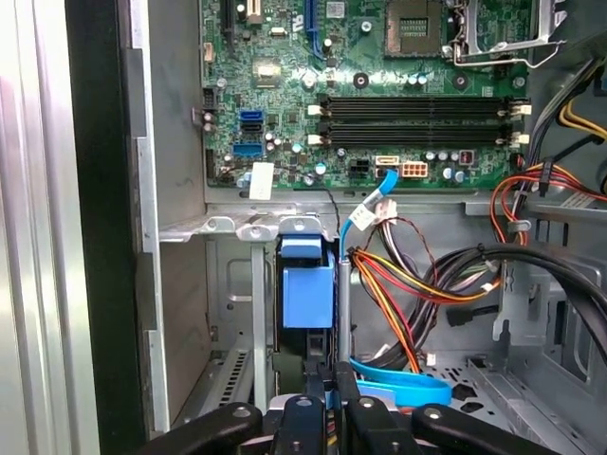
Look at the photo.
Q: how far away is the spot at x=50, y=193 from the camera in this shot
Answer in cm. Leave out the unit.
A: 31.6
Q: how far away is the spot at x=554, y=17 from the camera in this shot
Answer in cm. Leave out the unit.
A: 25.1
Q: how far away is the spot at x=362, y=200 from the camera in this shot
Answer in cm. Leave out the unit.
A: 30.4
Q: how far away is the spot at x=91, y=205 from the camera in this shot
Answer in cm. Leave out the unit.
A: 14.0
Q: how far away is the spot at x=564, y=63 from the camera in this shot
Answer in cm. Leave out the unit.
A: 28.0
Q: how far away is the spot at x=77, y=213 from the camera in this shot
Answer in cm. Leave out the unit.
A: 31.8
